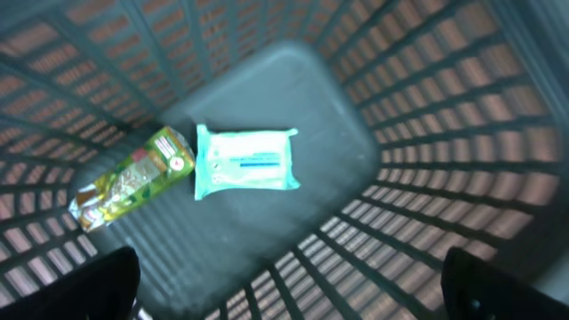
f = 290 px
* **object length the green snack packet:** 133 mm
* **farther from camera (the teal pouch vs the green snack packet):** The teal pouch
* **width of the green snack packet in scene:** 47 mm
